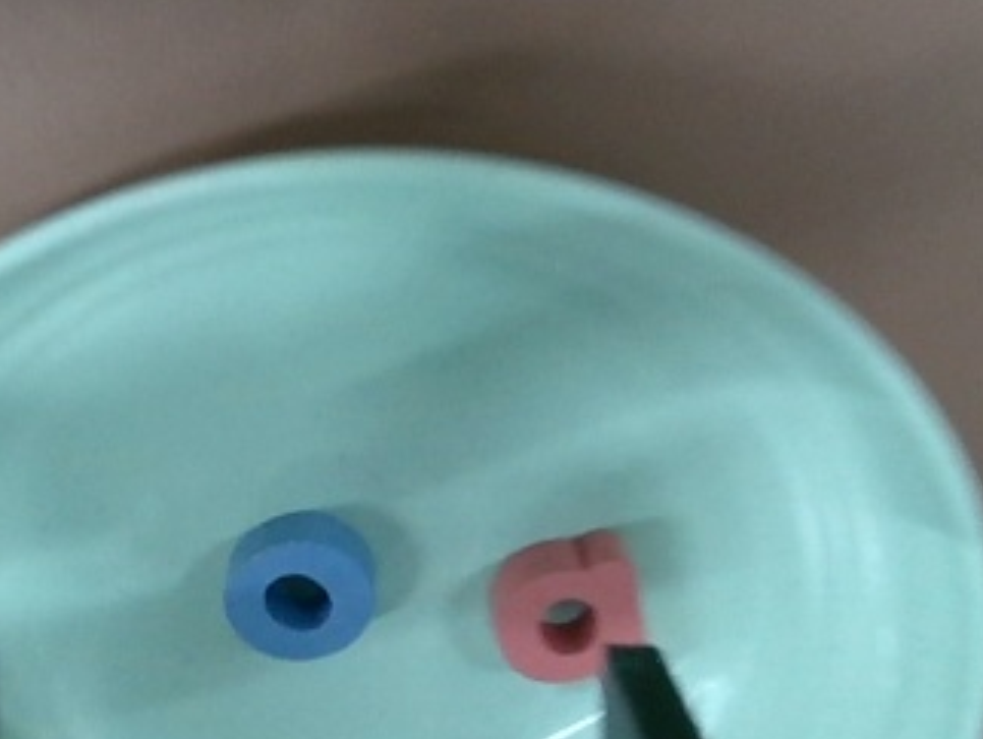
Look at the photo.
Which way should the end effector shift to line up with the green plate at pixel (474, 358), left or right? right
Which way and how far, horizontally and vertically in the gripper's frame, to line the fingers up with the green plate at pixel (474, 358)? right by 2.5 cm, then up by 4.3 cm
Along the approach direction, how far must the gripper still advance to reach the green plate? 1.6 cm
